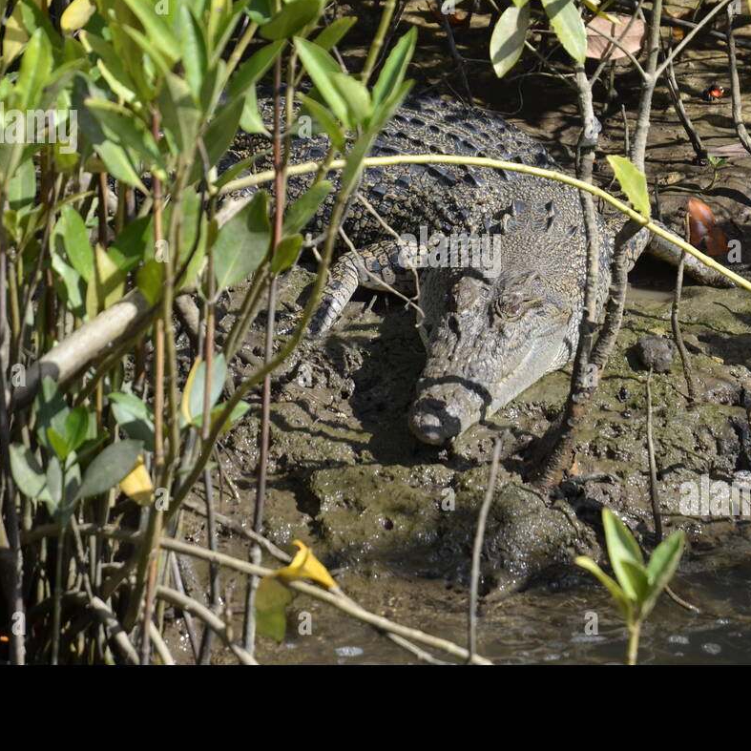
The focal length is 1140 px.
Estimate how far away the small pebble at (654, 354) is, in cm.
447.7
